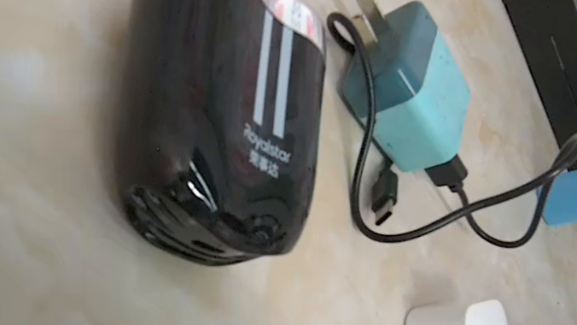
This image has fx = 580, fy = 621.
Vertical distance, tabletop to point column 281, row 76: 1.3 in
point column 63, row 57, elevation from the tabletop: 0.0 in
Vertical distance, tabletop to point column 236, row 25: 1.3 in
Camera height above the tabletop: 4.5 in
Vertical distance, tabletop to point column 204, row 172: 1.1 in
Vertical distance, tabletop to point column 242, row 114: 1.2 in
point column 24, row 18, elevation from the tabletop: 0.0 in
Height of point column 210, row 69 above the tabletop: 1.2 in
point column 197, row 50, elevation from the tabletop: 1.1 in
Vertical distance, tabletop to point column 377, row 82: 0.6 in
